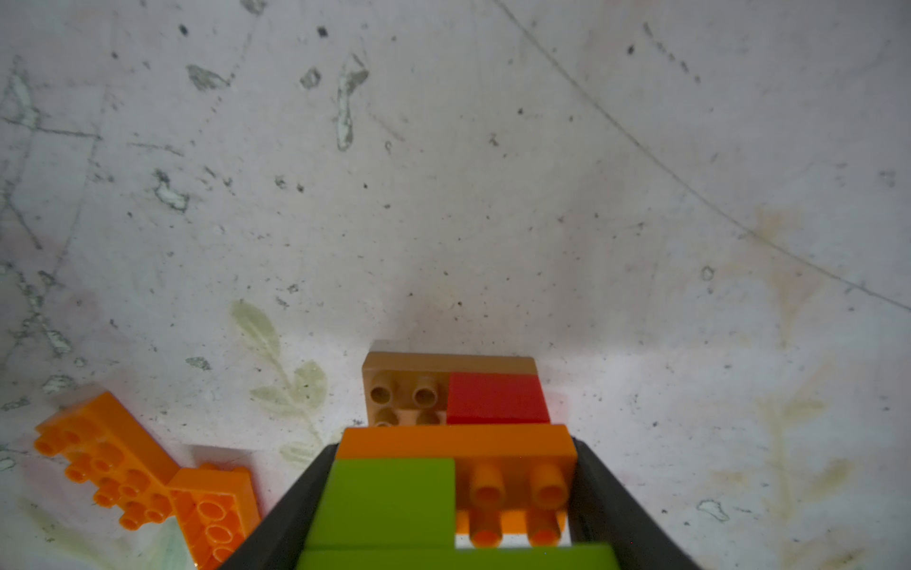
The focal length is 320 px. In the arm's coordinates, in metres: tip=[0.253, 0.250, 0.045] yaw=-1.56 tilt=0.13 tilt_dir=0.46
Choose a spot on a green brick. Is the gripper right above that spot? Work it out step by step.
Green brick: at (387, 501)
Spot straight below the gripper: (453, 461)
Offset right in the picture: about -0.014 m
Offset up in the picture: about 0.010 m, ignoring height (the point only appears below the landing spot because of the viewpoint)
Picture right, in the arm's axes = (cos(yaw), sin(yaw)) = (cos(-1.56), sin(-1.56)) = (0.011, -1.000)
Picture up, in the arm's axes = (-sin(yaw), cos(yaw)) = (1.000, 0.011)
Move = offset right * picture right + offset up * picture up = -0.014 * (0.011, -1.000) + 0.010 * (1.000, 0.011) = (0.010, 0.014) m
Goal = tip + move = (0.253, 0.250) + (0.010, 0.014) = (0.263, 0.264) m
Distance to move = sqrt(0.010^2 + 0.014^2) = 0.017 m
Lined up (within 0.02 m)? 0.017 < 0.02, so yes
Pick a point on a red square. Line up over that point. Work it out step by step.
Red square: at (488, 398)
Spot straight below the gripper: (453, 461)
Offset right in the picture: about 0.011 m
Offset up in the picture: about 0.010 m
Picture right, in the arm's axes = (cos(yaw), sin(yaw)) = (cos(-1.56), sin(-1.56)) = (0.011, -1.000)
Picture up, in the arm's axes = (-sin(yaw), cos(yaw)) = (1.000, 0.011)
Move = offset right * picture right + offset up * picture up = 0.011 * (0.011, -1.000) + 0.010 * (1.000, 0.011) = (0.010, -0.011) m
Goal = tip + move = (0.253, 0.250) + (0.010, -0.011) = (0.263, 0.239) m
Distance to move = sqrt(0.010^2 + (-0.011)^2) = 0.015 m
Lined up before moving (within 0.02 m)? 0.015 < 0.02, so yes
